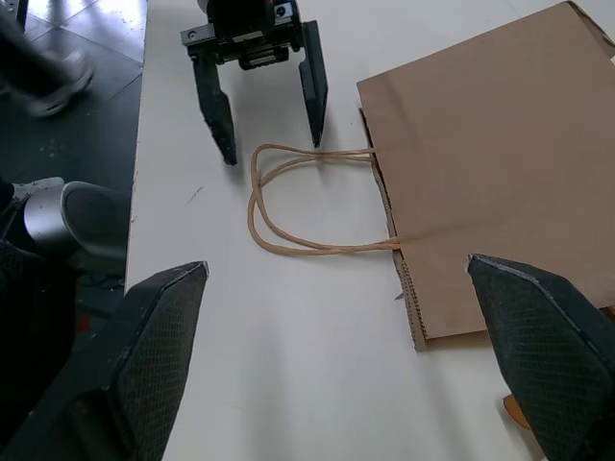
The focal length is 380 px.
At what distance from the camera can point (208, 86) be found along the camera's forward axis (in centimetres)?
23.9

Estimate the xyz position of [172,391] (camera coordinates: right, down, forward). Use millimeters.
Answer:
(-26, 32, 76)

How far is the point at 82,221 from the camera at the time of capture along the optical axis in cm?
35.3

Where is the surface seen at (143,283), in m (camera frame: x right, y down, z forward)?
(-0.033, 0.011, 0.078)

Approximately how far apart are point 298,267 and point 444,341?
0.09m

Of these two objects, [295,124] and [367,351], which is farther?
[295,124]

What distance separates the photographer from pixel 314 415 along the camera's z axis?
0.611 ft

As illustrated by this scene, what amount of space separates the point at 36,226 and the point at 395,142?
12.51 inches

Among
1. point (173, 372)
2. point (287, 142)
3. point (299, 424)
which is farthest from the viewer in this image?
point (287, 142)

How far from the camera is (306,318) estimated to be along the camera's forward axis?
21.0 cm

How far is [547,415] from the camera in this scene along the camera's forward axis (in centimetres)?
7.1

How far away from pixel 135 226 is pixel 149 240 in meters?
0.02

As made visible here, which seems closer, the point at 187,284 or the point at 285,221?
the point at 187,284

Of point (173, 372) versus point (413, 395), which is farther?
point (413, 395)

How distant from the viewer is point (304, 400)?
0.19m

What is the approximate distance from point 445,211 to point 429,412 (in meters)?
0.11

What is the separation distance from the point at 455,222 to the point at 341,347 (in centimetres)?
9.5

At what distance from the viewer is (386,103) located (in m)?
0.27

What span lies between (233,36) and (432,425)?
0.792 ft

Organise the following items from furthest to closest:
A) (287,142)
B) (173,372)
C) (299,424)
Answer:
(287,142) → (299,424) → (173,372)

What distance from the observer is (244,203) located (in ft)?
0.81

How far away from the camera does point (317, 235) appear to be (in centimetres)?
23.4

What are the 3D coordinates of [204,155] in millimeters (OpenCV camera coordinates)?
(-69, -53, 266)
